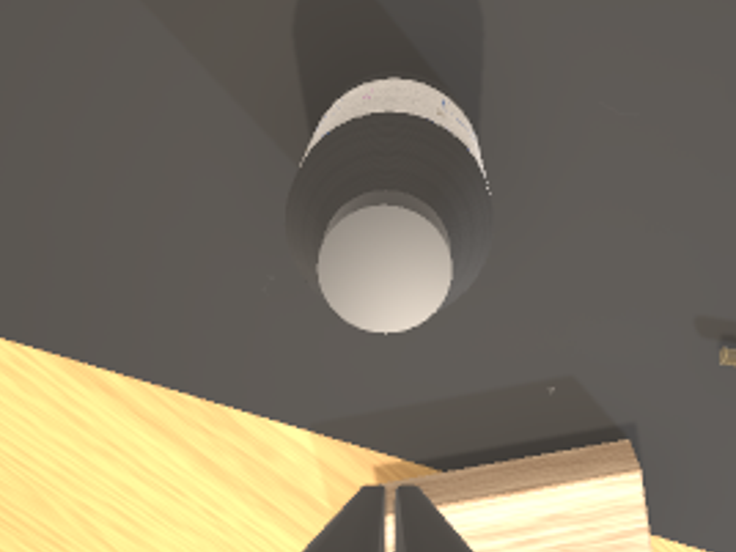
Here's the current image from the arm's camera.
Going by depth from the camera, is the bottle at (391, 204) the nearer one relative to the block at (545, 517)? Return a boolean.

True

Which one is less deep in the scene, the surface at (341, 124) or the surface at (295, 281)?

surface at (341, 124)

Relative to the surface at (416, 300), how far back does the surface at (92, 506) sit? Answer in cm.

16.0

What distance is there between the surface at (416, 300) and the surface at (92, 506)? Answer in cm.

21.4

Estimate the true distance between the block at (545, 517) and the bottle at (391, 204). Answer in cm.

17.3

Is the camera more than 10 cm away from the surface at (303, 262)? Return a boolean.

True

